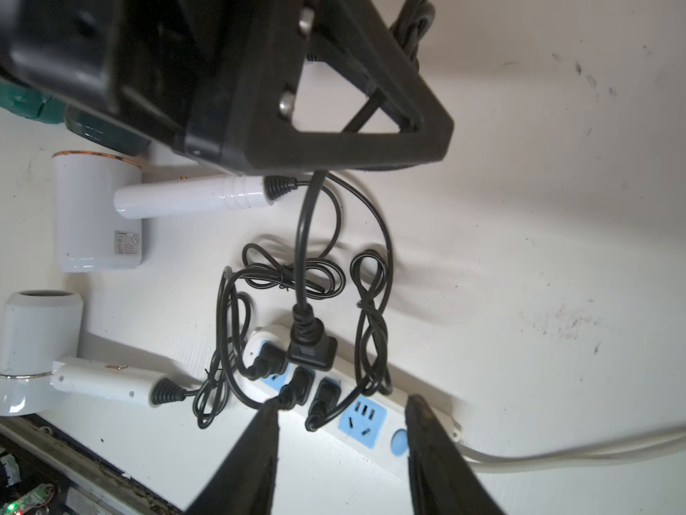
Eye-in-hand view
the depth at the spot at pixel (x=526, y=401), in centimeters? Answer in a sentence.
The z-distance from the camera to the spot at pixel (x=526, y=401) is 23.7 centimeters.
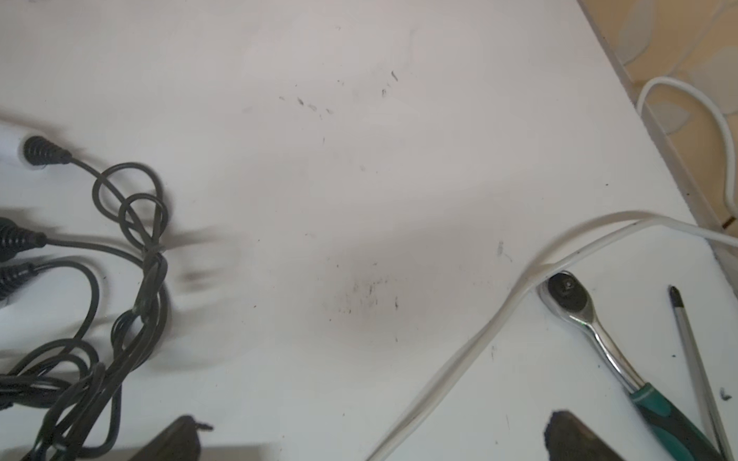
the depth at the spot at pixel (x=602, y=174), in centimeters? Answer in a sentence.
The z-distance from the camera to the spot at pixel (x=602, y=174) is 32.2 centimeters.
